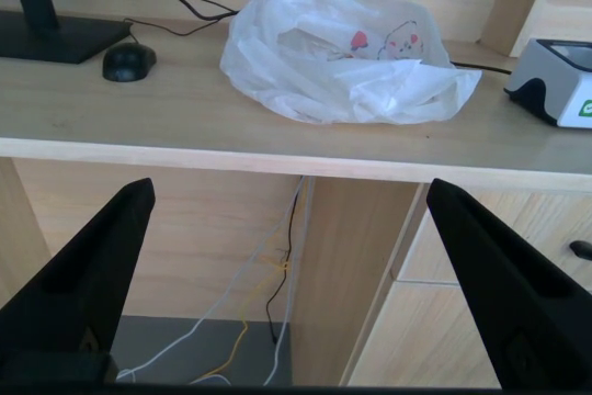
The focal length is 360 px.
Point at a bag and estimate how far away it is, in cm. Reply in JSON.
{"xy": [343, 60], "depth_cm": 26.9}
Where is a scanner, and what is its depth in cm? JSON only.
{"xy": [568, 83], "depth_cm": 37.2}
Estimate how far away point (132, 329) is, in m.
1.078
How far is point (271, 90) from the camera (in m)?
0.340
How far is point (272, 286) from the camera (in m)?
1.007
